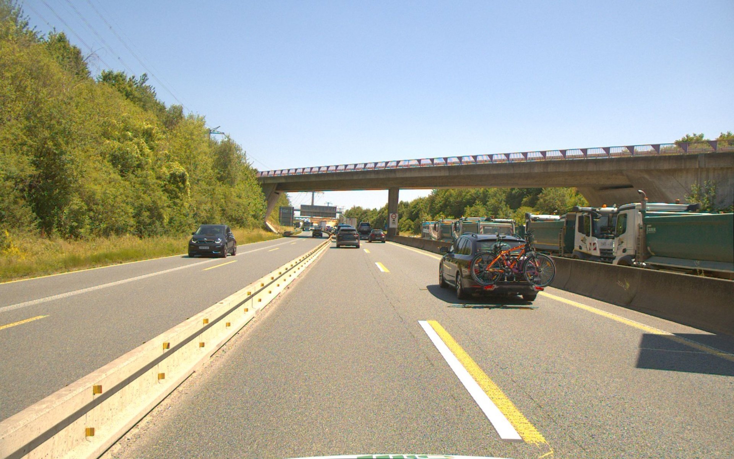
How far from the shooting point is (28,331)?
8.87 meters

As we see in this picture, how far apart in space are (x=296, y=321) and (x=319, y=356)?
2.71 meters

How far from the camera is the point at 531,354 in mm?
7666

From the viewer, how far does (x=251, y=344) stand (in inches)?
317

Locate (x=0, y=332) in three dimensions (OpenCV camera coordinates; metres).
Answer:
(-5.27, 1.44, 8.73)

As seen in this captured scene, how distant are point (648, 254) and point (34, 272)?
64.8ft

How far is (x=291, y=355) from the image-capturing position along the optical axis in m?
7.44

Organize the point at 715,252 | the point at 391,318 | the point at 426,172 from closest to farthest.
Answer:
1. the point at 391,318
2. the point at 715,252
3. the point at 426,172

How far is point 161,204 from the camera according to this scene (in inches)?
1517

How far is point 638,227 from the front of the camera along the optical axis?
21.4 meters

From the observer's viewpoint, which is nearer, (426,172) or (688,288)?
(688,288)

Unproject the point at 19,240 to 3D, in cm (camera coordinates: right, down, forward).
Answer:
(-1301, 51, 2269)

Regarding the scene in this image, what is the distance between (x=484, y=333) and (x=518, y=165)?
198 feet

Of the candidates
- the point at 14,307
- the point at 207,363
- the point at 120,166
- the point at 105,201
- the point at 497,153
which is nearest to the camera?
the point at 207,363

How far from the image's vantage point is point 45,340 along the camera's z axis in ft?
26.9

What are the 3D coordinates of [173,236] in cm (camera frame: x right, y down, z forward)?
(-1310, 64, 4059)

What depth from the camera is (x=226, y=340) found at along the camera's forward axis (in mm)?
7908

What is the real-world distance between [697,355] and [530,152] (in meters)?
60.5

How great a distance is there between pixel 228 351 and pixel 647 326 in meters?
6.69

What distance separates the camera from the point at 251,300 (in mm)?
10314

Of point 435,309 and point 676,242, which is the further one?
point 676,242

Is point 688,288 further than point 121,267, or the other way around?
point 121,267

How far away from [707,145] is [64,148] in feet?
160
